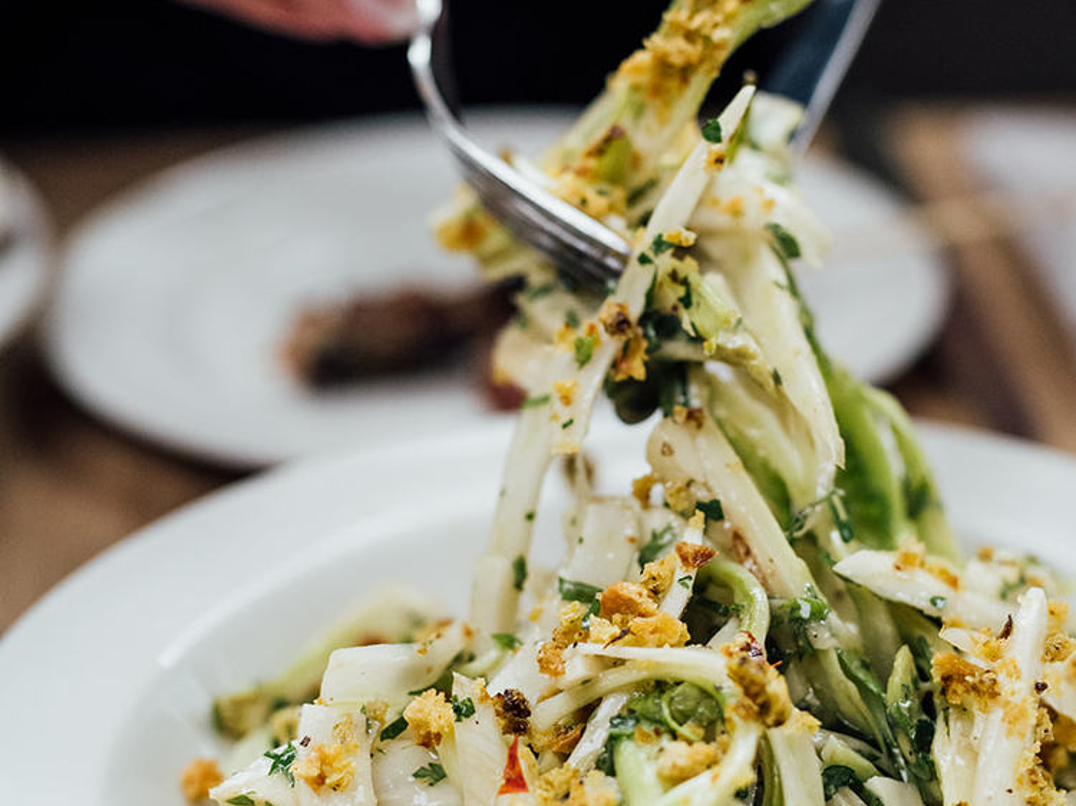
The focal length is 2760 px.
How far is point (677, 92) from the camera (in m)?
0.505
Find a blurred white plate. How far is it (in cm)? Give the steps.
Pixel: (337, 237)
Endpoints: (53, 309), (928, 253)
Span in the image = √((928 - 53)² + (309 - 253)²) = 877 px
Real span ≈ 22.5 cm
Distance from the camera = focal length × real span / span in the image = 2760 × 22.5 / 877 = 70.8 cm
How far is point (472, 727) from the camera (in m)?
0.464
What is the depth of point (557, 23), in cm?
89.3
